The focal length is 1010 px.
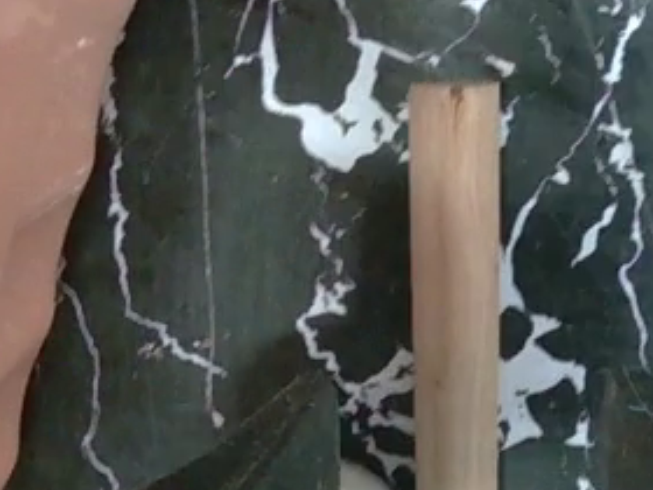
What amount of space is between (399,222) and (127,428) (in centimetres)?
6.8

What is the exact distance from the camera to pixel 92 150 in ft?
0.58

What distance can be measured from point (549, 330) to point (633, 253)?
0.066ft

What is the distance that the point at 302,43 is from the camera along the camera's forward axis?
17.1 cm

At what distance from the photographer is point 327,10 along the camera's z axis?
16.8 centimetres

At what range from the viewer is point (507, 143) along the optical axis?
16.6 cm

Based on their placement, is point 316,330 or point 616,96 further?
point 316,330

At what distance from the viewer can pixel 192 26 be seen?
0.17 metres

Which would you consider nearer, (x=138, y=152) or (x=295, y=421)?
(x=295, y=421)

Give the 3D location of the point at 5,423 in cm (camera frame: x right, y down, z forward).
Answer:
(-5.3, 3.0, 18.2)

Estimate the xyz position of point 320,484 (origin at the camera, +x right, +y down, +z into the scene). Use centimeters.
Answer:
(0.0, 3.0, 12.8)

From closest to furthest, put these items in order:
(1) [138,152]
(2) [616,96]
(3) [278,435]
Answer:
(3) [278,435] → (2) [616,96] → (1) [138,152]

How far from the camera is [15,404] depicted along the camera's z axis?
18.2cm

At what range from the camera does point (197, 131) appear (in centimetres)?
18.0

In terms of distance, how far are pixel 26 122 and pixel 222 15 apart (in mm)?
36

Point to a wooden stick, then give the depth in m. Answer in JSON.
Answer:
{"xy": [455, 227], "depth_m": 0.155}

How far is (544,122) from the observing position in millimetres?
163

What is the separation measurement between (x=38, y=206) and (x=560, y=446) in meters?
0.10
